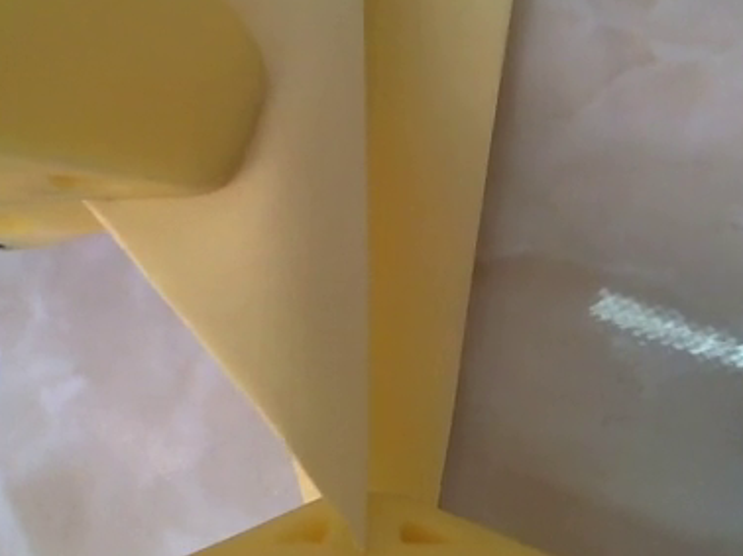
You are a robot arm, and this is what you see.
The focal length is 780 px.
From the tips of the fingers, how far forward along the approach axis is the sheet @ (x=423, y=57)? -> 1.5 in
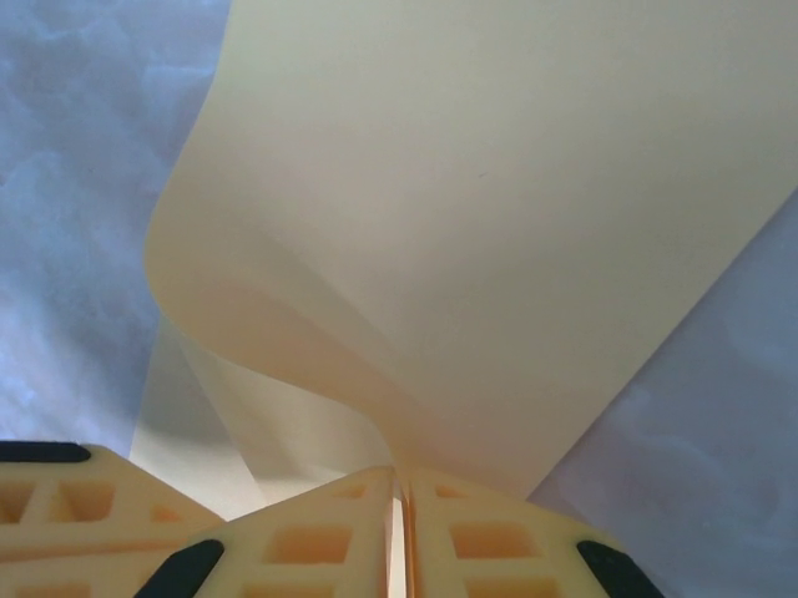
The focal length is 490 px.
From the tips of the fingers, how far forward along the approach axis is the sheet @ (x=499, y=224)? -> 0.3 in
